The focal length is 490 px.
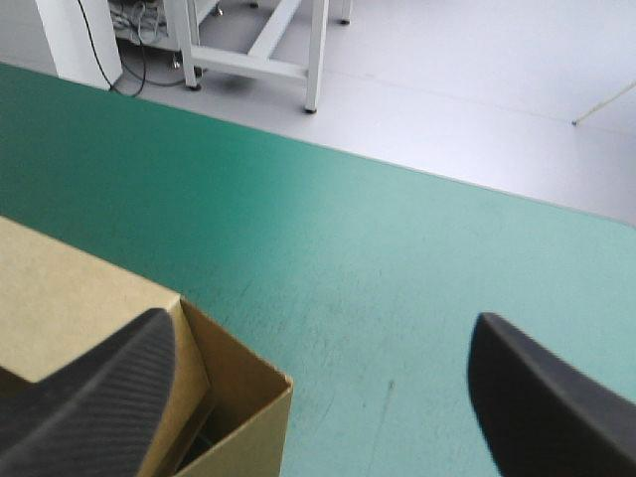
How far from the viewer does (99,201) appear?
0.665 m

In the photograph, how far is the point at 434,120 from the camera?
2.037 metres

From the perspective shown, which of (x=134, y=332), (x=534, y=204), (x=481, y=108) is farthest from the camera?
(x=481, y=108)

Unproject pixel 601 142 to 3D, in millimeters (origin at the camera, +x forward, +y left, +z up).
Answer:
(2036, -1170, 299)

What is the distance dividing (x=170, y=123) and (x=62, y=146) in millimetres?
162

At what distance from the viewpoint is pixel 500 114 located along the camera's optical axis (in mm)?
2113

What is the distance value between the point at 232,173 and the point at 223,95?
1.388m

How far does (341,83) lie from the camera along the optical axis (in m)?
2.170

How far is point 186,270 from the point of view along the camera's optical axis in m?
0.599

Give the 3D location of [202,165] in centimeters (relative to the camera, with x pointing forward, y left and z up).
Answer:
(73.6, 17.1, 7.5)

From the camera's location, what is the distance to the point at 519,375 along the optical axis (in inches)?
3.79

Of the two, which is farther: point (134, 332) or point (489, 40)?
point (489, 40)

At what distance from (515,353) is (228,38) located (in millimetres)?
2495

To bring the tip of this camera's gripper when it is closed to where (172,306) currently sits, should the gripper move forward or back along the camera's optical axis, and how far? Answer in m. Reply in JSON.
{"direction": "forward", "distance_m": 0.213}

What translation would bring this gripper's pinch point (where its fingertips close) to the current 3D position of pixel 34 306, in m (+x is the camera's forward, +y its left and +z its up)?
(0.197, 0.183, -0.027)

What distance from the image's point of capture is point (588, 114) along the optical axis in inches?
83.63

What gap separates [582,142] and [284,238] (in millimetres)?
1808

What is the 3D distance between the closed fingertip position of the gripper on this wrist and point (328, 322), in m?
0.453

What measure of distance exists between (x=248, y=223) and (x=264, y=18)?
2167 millimetres

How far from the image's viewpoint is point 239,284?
0.593m

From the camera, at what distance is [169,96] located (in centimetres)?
198.7

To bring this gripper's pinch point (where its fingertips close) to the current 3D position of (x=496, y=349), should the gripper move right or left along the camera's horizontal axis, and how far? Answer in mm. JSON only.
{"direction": "right", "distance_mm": 37}

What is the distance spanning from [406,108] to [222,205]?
155.5 cm

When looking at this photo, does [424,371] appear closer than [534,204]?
Yes

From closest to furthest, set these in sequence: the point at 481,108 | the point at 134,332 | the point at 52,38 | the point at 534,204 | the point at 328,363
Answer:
the point at 134,332, the point at 328,363, the point at 534,204, the point at 52,38, the point at 481,108

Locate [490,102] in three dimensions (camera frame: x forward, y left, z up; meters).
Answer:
(2.175, -0.765, 0.496)
